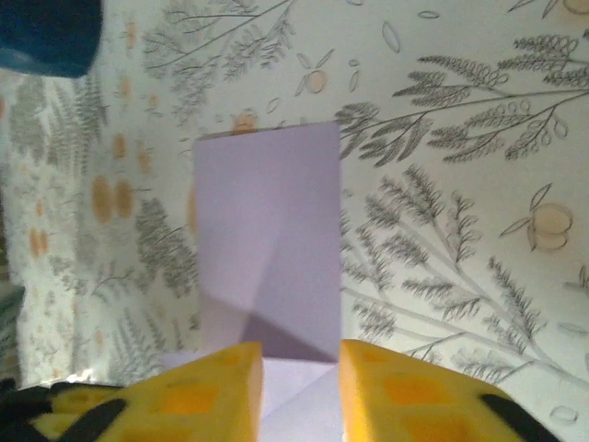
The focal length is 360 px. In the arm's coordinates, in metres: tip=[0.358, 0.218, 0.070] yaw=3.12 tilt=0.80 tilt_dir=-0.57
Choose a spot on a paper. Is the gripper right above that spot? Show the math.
Paper: at (268, 231)
Spot straight below the gripper: (398, 307)
Error right in the image ~ -0.067 m
Error up in the image ~ 0.026 m
Image right, in the arm's axes = (cos(yaw), sin(yaw)) = (cos(3.12), sin(3.12)) = (-1.000, 0.022)
Image up, in the arm's axes = (-sin(yaw), cos(yaw)) = (-0.022, -1.000)
Move = error right * image right + error up * image up = -0.067 * (-1.000, 0.022) + 0.026 * (-0.022, -1.000) = (0.066, -0.027) m
New position = tip + move = (0.358, 0.218) + (0.066, -0.027) = (0.424, 0.191) m
Distance to move = sqrt(0.066**2 + (-0.027)**2) = 0.071 m
Lined up (within 0.02 m)? 0.071 >= 0.02, so no
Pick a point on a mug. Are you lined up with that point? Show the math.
Mug: at (46, 31)
Spot straight below the gripper: (398, 307)
Error right in the image ~ -0.236 m
Error up in the image ~ 0.160 m
Image right, in the arm's axes = (cos(yaw), sin(yaw)) = (cos(3.12), sin(3.12)) = (-1.000, 0.022)
Image up, in the arm's axes = (-sin(yaw), cos(yaw)) = (-0.022, -1.000)
Move = error right * image right + error up * image up = -0.236 * (-1.000, 0.022) + 0.160 * (-0.022, -1.000) = (0.232, -0.165) m
New position = tip + move = (0.358, 0.218) + (0.232, -0.165) = (0.590, 0.053) m
Distance to move = sqrt(0.232**2 + (-0.165)**2) = 0.285 m
Lined up (within 0.02 m)? 0.285 >= 0.02, so no
